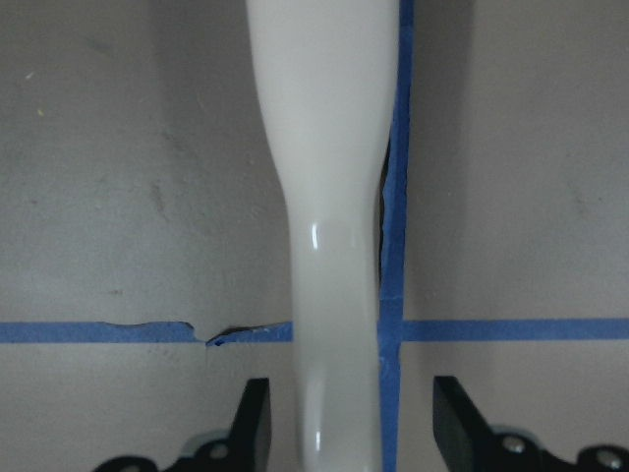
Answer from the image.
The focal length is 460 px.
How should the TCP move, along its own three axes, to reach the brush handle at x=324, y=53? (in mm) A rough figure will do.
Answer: 10mm to the left, 108mm up and 35mm back
